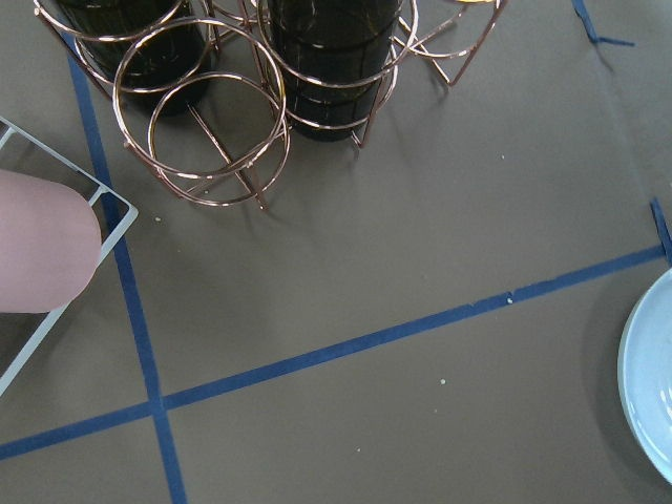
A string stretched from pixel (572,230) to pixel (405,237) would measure 131 mm.
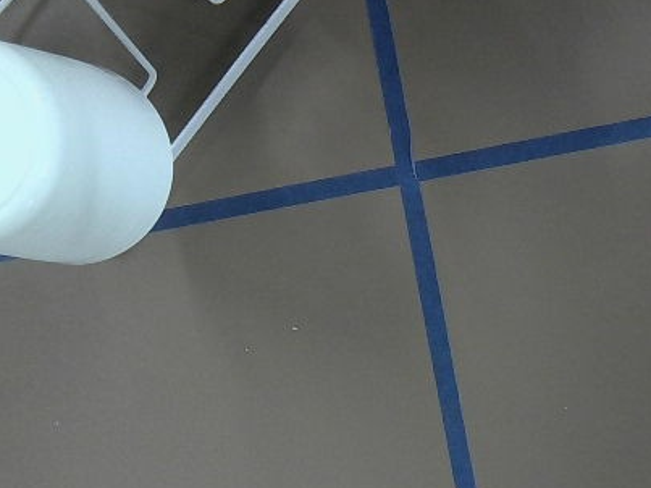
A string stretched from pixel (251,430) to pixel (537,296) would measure 153 mm.
